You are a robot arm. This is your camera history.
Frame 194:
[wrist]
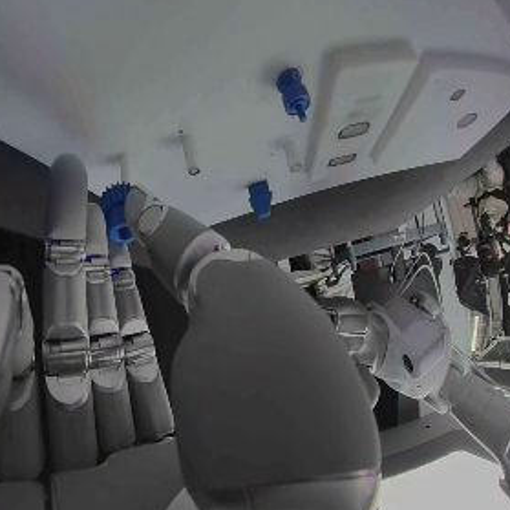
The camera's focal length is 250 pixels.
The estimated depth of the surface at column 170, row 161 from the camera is 15.6 centimeters.
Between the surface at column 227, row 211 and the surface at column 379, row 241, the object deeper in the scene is the surface at column 379, row 241.
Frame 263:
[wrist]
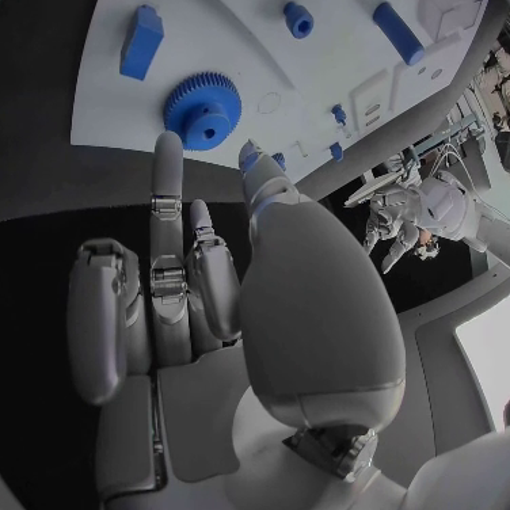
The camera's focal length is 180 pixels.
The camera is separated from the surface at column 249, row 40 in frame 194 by 9.9 centimeters.
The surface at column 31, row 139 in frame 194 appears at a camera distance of 8.4 centimeters.
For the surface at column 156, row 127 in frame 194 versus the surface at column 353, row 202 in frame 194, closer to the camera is the surface at column 156, row 127 in frame 194.
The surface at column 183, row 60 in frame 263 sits 8.1 centimeters from the camera.
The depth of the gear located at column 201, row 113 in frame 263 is 10.5 centimeters.
